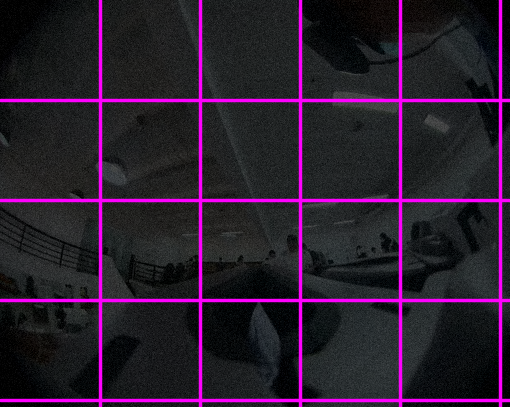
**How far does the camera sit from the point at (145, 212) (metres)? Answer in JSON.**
{"estimate_m": 5.15}

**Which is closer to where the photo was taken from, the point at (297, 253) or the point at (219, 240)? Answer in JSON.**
{"estimate": "point at (297, 253)"}

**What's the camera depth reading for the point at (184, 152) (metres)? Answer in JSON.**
{"estimate_m": 2.93}

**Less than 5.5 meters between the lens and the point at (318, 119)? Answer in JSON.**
{"estimate": true}

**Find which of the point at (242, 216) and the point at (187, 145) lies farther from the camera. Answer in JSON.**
{"estimate": "point at (242, 216)"}

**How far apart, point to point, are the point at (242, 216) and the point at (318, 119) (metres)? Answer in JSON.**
{"estimate_m": 4.88}

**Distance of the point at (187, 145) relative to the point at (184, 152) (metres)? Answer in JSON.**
{"estimate_m": 0.25}

